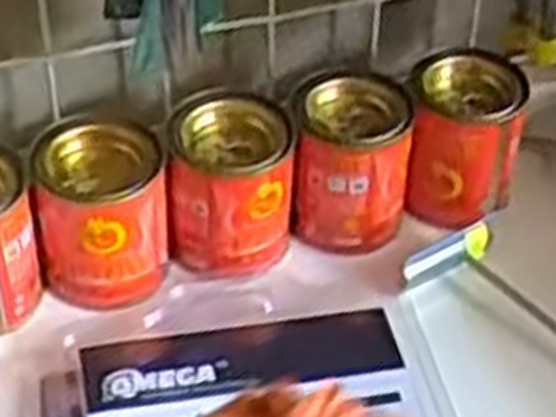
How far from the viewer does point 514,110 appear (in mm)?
591

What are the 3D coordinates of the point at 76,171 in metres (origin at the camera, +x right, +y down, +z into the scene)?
(-0.085, -0.015, 0.562)

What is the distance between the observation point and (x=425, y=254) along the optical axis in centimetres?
60.6

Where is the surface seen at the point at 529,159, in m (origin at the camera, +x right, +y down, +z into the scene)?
(0.129, -0.025, 0.659)

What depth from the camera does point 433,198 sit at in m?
0.616

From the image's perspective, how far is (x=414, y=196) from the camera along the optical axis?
2.031 feet

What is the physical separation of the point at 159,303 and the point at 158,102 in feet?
0.354

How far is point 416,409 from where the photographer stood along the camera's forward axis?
20.91 inches

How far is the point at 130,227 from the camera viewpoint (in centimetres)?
55.3

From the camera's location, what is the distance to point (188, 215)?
57.8 centimetres

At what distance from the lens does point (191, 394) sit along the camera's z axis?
0.533m

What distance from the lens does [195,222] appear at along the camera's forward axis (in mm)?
578

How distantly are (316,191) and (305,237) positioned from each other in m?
0.029

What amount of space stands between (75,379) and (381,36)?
24.8 centimetres

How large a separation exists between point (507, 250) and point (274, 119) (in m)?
0.155

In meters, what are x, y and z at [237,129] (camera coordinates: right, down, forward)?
(-0.018, -0.035, 0.586)
